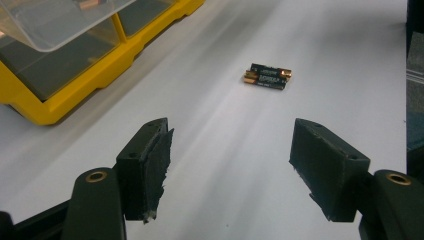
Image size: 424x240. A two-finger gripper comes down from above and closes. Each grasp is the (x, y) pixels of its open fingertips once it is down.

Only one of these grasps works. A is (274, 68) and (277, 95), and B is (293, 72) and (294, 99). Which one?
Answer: A

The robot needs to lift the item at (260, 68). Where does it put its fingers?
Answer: [[265, 64], [269, 98]]

